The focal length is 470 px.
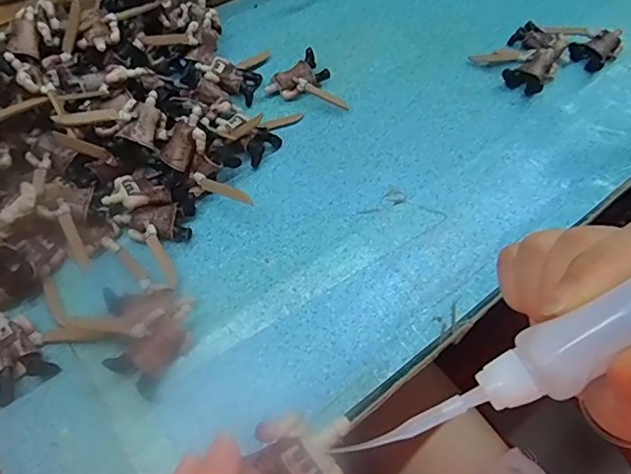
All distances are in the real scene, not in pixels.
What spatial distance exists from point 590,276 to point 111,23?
0.405 metres

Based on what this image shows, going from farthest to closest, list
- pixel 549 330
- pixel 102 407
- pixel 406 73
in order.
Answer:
pixel 406 73, pixel 102 407, pixel 549 330

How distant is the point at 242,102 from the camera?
0.437m

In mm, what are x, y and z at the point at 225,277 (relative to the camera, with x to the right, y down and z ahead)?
(-68, 30, 352)

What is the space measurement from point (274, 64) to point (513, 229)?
11.00 inches

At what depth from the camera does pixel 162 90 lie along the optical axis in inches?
15.87

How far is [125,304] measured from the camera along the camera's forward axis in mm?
324

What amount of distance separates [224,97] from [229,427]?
0.892 ft

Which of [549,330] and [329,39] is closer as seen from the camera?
[549,330]

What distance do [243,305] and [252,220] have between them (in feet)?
0.243

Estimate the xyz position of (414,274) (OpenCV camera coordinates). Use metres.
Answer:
(0.075, 0.028, 0.365)

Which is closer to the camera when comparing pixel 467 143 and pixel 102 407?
pixel 102 407

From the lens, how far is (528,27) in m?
0.508

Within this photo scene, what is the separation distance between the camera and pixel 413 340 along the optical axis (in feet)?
1.108

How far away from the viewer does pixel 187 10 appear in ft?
1.489

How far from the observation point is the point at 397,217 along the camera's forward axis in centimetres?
39.0

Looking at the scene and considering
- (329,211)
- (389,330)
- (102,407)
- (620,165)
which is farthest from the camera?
(620,165)

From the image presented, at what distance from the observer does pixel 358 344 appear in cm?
33.4

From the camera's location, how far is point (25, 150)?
14.34 inches

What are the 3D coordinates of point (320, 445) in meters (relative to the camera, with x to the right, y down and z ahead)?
(0.001, 0.077, 0.177)

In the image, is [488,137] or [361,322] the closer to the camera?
[361,322]

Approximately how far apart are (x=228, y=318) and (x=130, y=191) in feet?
0.397

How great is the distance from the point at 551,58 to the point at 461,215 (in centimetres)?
21.4
